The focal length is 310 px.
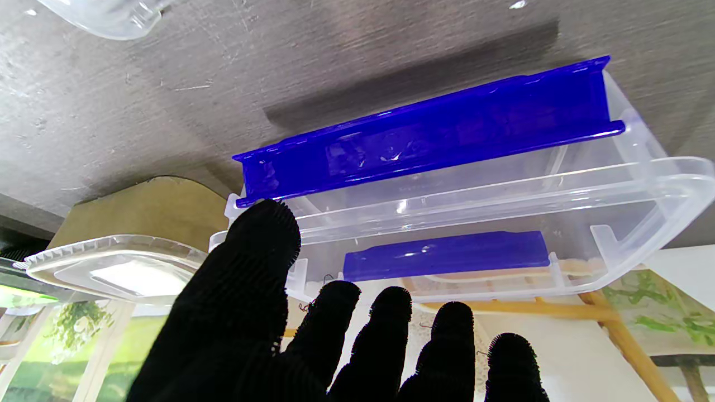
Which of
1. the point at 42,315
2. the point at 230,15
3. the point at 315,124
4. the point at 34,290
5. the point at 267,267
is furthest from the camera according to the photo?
the point at 42,315

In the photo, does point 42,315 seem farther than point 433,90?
Yes

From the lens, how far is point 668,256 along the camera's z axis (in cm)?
26.9

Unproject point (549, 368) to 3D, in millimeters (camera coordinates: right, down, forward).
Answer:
(170, 131, 257)

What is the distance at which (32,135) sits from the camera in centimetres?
17.2

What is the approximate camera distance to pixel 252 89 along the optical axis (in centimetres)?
13.8

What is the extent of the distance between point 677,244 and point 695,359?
0.093 metres

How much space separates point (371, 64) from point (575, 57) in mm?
78

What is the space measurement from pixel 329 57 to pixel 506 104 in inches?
2.73

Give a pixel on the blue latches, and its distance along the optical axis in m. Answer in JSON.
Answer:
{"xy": [430, 133], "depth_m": 0.114}

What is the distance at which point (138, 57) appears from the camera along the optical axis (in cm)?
12.6

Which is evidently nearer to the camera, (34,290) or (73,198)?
(73,198)

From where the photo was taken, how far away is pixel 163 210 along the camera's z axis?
188 millimetres

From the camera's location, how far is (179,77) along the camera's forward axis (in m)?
0.134

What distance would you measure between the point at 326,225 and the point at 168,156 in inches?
4.78

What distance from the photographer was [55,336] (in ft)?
1.967

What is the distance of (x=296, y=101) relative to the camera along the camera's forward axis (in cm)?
14.3

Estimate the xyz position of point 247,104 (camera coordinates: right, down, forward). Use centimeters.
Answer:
(-4.9, -5.2, 14.6)
